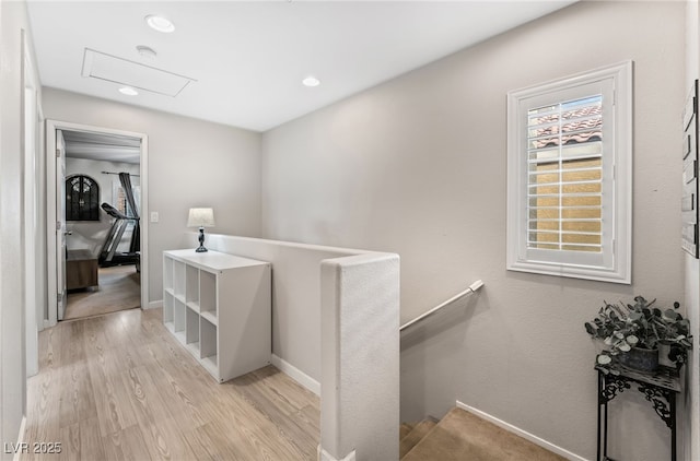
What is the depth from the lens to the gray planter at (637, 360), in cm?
140.6
